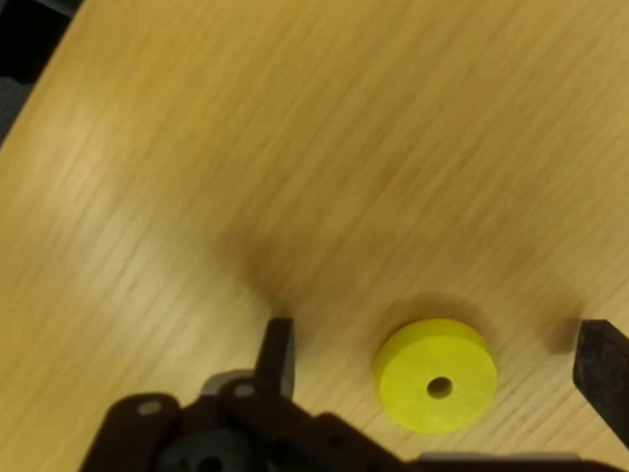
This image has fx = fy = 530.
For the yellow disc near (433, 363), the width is 34 millimetres.
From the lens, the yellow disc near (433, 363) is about 155 millimetres away.
